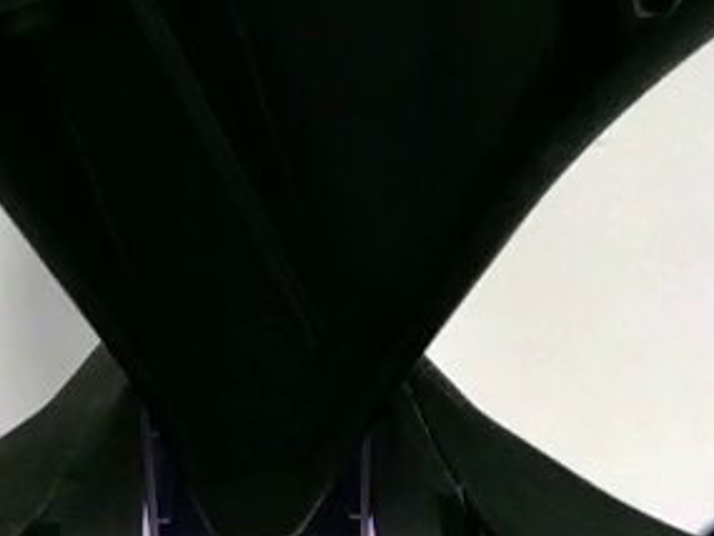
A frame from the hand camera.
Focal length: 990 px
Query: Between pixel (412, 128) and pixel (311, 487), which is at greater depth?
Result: Pixel (311, 487) is farther.
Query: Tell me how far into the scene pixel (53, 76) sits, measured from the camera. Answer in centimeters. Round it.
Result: About 10 cm from the camera.
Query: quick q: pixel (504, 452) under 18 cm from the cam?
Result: Yes
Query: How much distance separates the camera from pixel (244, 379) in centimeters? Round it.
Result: 11 cm.
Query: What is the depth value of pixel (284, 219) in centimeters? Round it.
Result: Depth: 10 cm.
